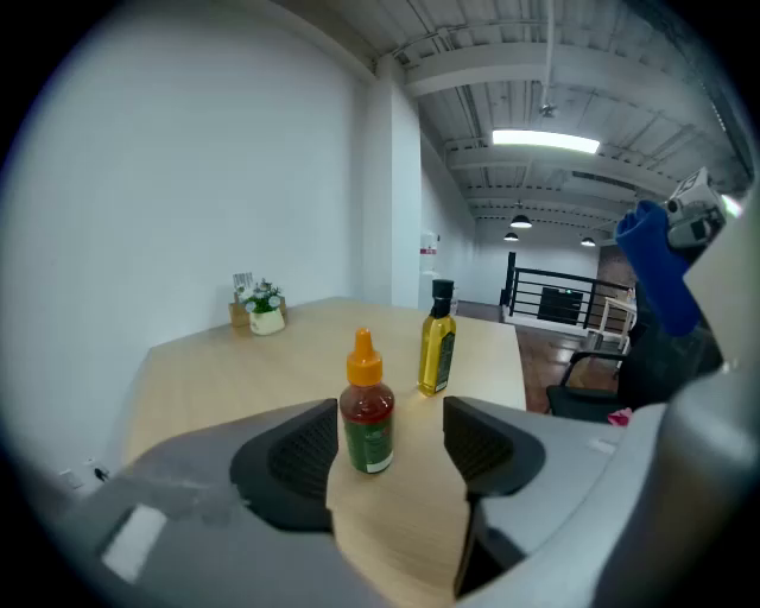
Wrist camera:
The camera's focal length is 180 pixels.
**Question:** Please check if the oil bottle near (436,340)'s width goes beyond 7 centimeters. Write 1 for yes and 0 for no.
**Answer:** 0

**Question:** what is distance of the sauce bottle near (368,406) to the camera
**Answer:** 5.7 inches

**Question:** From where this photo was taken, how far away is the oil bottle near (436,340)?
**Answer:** 10.6 inches

